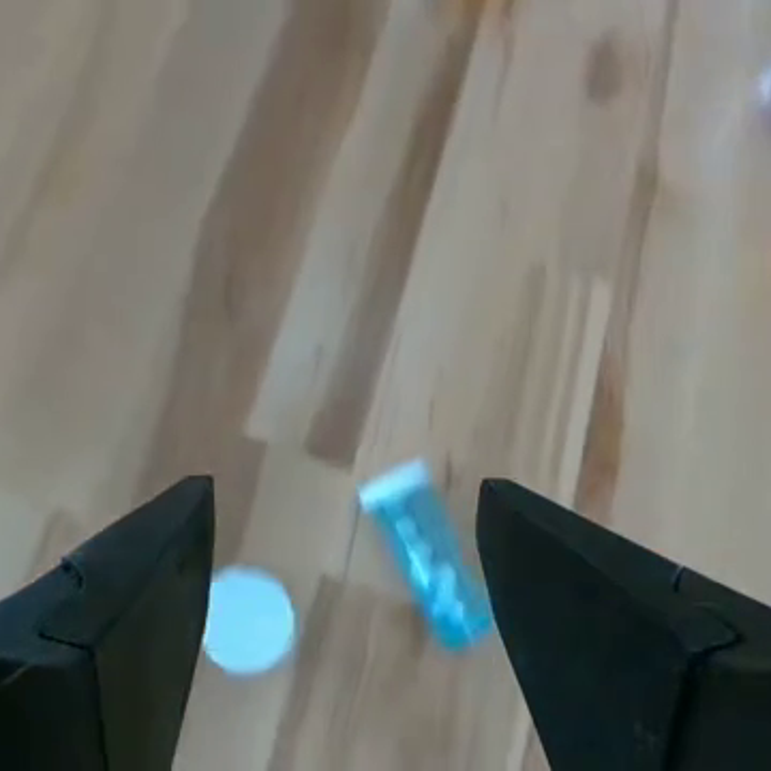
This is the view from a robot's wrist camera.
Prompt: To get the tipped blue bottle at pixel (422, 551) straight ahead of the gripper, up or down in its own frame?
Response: Go down.

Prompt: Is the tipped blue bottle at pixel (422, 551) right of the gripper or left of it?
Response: Right, judging by the image.

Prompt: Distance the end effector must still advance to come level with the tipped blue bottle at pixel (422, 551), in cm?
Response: 12.1 centimetres.

